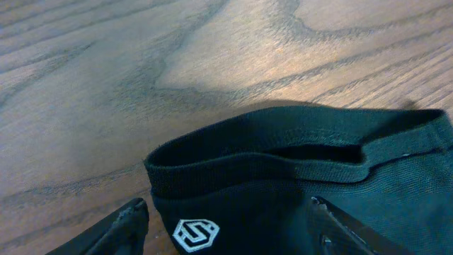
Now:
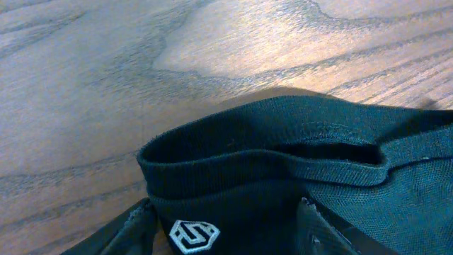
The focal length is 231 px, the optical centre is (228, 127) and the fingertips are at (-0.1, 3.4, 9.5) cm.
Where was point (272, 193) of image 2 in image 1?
[265, 191]
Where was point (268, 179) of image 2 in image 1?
[261, 180]
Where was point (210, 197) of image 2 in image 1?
[210, 199]
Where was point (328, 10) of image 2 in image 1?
[311, 24]
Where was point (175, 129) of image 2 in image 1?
[178, 138]
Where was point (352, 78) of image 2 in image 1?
[336, 85]
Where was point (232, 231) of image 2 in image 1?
[231, 227]
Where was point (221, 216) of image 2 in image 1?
[220, 213]
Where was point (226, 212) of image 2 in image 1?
[224, 210]
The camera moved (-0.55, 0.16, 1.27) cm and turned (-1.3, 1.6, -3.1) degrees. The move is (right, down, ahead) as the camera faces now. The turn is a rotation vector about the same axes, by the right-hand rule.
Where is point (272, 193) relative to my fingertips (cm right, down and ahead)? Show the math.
Match in image 1: (265, 191)
Lens distortion: small
With the camera's turn undone = (265, 191) rotated by (1.3, -1.6, 3.1) degrees = (255, 187)
Disparity in x = 255 - 272 = -17 px
Pixels from centre = 255 - 228 = 27 px
Depth = (focal length · move right - pixels from centre · move ahead) / disparity = (231 · (-0.55) - 27 · 1.27) / (-17) = (-127.05 - 34.29) / (-17) = -161.34 / (-17) = 9.5 cm
Right of the camera = (x - centre x) · depth / focal length = (272 - 228) · 9.5 / 231 = 1.8 cm
Down from the camera = (y - centre y) · depth / focal length = (193 - 127) · 9.5 / 231 = 2.7 cm
Offset = (right, down, depth) - fingertips = (1.8, 2.7, 9.5) - (-0.1, 3.4, 9.5) = (1.9, -0.7, 0.0) cm
Between the fingers? yes
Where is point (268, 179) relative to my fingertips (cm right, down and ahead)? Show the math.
Match in image 1: (261, 180)
Lens distortion: small
With the camera's turn undone = (261, 180) rotated by (1.3, -1.6, 3.1) degrees = (252, 176)
Disparity in x = 252 - 268 = -16 px
Pixels from centre = 252 - 228 = 24 px
Depth = (focal length · move right - pixels from centre · move ahead) / disparity = (231 · (-0.55) - 24 · 1.27) / (-16) = (-127.05 - 30.48) / (-16) = -157.53 / (-16) = 9.8 cm
Right of the camera = (x - centre x) · depth / focal length = (268 - 228) · 9.8 / 231 = 1.7 cm
Down from the camera = (y - centre y) · depth / focal length = (179 - 127) · 9.8 / 231 = 2.2 cm
Offset = (right, down, depth) - fingertips = (1.7, 2.2, 9.8) - (-0.1, 3.4, 9.5) = (1.8, -1.2, 0.3) cm
Between the fingers? maybe
